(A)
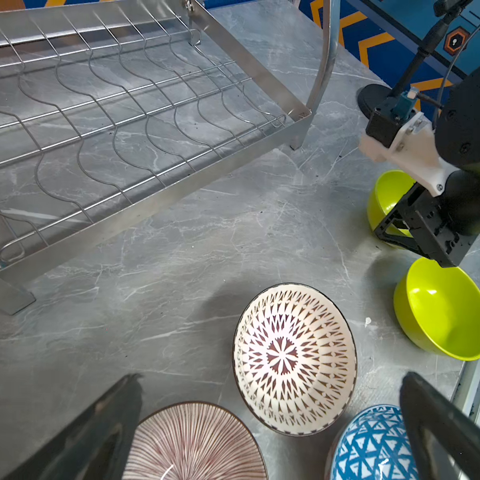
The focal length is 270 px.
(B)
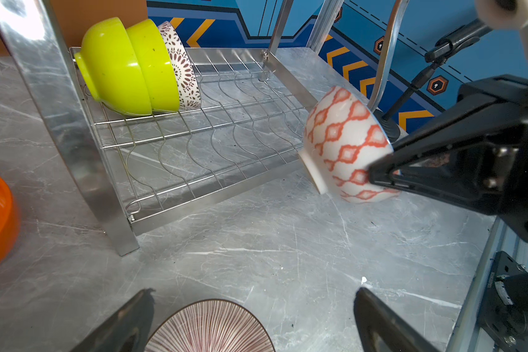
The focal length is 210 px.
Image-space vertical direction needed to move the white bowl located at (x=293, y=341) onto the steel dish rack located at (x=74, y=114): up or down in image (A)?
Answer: up
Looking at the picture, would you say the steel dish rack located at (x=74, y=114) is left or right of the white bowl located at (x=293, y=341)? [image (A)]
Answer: left
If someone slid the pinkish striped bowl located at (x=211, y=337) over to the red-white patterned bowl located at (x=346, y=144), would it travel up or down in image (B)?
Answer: up
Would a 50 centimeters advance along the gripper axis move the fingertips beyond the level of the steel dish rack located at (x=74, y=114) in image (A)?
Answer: yes
